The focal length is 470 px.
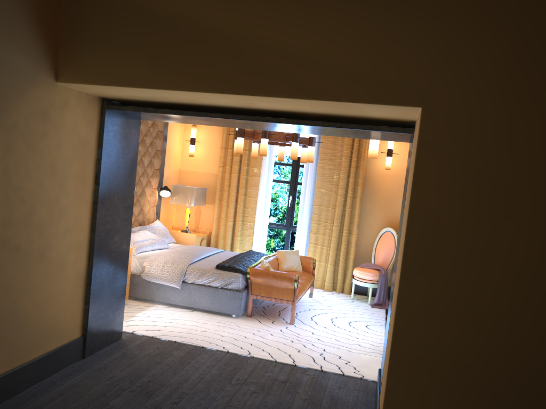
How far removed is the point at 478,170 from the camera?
2.72 m

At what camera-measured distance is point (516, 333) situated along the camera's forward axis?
107 inches

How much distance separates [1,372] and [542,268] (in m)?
3.46

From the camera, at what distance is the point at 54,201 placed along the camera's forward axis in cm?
346

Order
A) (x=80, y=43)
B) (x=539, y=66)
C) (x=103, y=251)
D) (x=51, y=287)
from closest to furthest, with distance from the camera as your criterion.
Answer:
1. (x=539, y=66)
2. (x=80, y=43)
3. (x=51, y=287)
4. (x=103, y=251)

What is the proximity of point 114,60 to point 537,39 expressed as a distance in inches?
103

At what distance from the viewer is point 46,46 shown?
3.20 meters

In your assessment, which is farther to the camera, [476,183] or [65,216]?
[65,216]

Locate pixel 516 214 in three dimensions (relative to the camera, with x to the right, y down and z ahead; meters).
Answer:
(1.38, 0.00, 2.68)

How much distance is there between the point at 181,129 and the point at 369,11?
227 inches

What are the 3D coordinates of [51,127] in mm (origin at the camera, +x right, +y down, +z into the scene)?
(-1563, -619, 3343)

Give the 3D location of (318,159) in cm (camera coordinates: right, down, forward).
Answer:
(74, -89, 768)

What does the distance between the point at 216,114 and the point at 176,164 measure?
468 cm

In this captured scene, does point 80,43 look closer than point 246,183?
Yes

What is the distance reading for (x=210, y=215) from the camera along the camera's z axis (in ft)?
26.9

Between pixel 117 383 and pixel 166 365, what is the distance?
20.5 inches

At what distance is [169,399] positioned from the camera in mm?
3472

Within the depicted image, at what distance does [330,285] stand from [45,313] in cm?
483

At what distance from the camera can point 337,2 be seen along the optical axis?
2.86m

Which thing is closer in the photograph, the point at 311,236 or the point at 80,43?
the point at 80,43

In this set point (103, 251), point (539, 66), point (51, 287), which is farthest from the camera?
point (103, 251)

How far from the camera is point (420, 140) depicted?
279 centimetres

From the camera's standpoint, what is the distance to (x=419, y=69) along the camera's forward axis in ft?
9.08
